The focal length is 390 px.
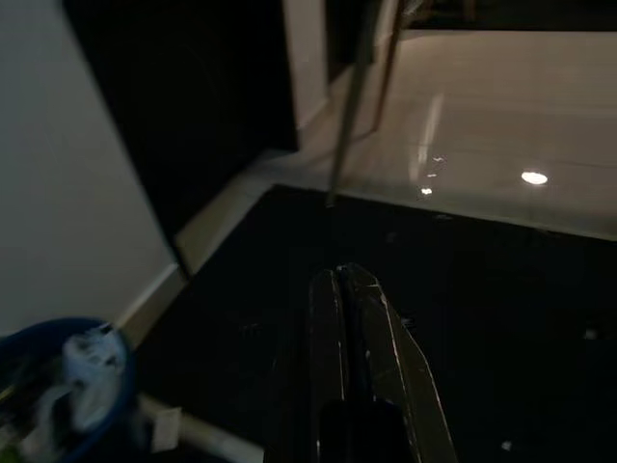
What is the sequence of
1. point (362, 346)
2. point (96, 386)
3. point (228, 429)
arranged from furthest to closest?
point (228, 429) → point (96, 386) → point (362, 346)

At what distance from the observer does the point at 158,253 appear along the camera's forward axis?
3.369 ft

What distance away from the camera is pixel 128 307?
96.5 centimetres

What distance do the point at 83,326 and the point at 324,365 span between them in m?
0.771

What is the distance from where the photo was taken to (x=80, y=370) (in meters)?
0.652

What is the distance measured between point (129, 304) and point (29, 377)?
0.316m

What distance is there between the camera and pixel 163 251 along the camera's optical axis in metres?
1.041

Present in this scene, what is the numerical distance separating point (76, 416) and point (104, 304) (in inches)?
12.71

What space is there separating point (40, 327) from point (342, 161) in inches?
36.28

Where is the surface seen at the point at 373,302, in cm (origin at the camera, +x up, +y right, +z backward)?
(-1.6, 1.3, -8.6)

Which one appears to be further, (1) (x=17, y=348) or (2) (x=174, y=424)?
(2) (x=174, y=424)

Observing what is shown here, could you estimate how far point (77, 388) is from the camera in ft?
2.127

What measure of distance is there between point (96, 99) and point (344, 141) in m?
0.703

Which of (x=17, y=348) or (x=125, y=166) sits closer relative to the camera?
(x=17, y=348)

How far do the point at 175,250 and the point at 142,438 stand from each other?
0.463 m

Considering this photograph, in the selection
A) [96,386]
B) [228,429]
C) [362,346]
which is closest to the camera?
[362,346]

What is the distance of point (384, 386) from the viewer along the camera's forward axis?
6.4 cm

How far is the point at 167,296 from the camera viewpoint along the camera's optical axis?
42.53 inches

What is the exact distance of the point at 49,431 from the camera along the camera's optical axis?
0.594m

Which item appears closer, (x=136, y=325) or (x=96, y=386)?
(x=96, y=386)

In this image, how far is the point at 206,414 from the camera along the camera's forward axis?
0.864 m

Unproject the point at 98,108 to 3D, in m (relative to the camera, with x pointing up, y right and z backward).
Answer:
(0.244, -0.432, -0.794)

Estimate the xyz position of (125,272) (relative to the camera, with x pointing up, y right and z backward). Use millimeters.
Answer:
(-100, -443, -935)
